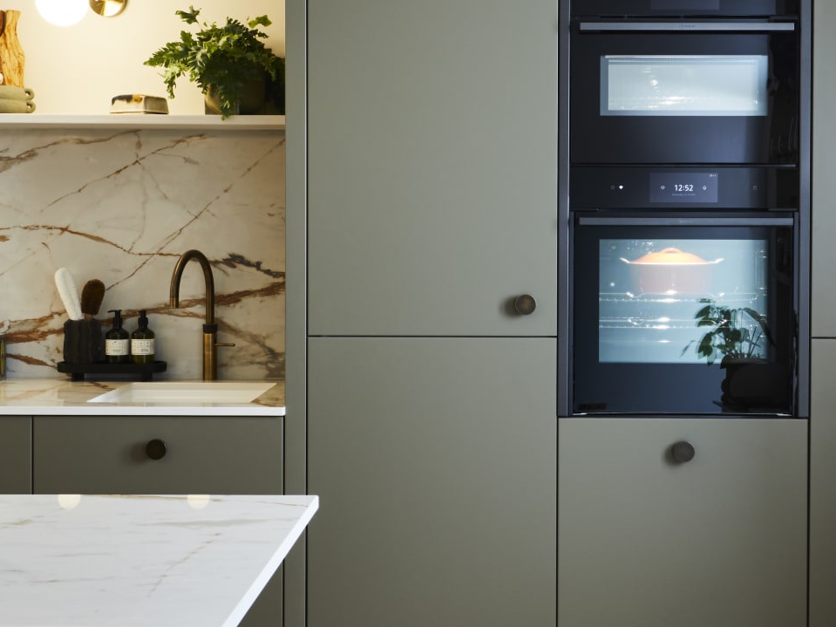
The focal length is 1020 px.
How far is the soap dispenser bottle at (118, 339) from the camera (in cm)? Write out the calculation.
Endpoints: (117, 309), (117, 362)
Actual size ≈ 14.3 cm
Size in pixels = 362 − 309 = 53 px
Distance from the camera = focal length × actual size / size in pixels = 1020 × 14.3 / 53 = 275.2 cm
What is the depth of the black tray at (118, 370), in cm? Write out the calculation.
Endpoints: (58, 371), (166, 370)
Actual size ≈ 28.9 cm
Size in pixels = √((166 − 58)² + (371 − 370)²) = 108 px
Distance from the camera = focal length × actual size / size in pixels = 1020 × 28.9 / 108 = 272.9 cm
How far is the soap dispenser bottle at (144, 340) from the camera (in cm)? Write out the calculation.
Endpoints: (142, 310), (142, 363)
Actual size ≈ 14.4 cm
Size in pixels = 363 − 310 = 53 px
Distance from the camera = focal length × actual size / size in pixels = 1020 × 14.4 / 53 = 277.1 cm
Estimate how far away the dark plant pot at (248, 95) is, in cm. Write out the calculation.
Endpoints: (203, 96), (267, 95)
Actual size ≈ 16.3 cm
Size in pixels = √((267 − 203)² + (96 − 95)²) = 64 px
Distance from the camera = focal length × actual size / size in pixels = 1020 × 16.3 / 64 = 259.8 cm
